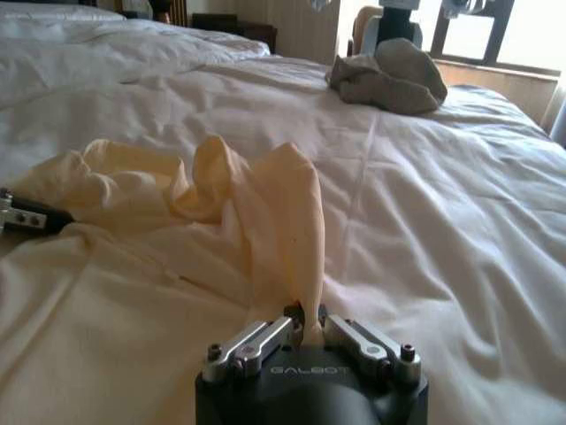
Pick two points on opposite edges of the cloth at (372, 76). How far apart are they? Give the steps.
Physical span ≈ 33.3 cm
Opposite edges: (327, 76), (440, 76)
Span in the image = 440 - 327 = 113 px
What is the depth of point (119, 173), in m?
0.293
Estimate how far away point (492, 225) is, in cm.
33.8
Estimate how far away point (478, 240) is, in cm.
30.2
